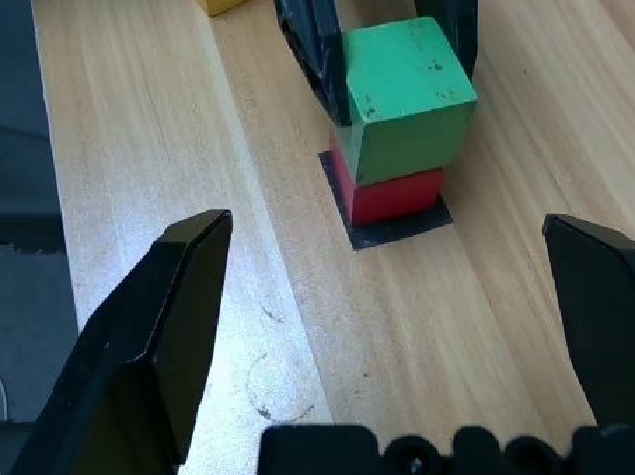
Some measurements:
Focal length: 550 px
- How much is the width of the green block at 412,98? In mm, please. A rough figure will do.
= 43
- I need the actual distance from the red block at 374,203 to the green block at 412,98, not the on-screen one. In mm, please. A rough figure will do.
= 68
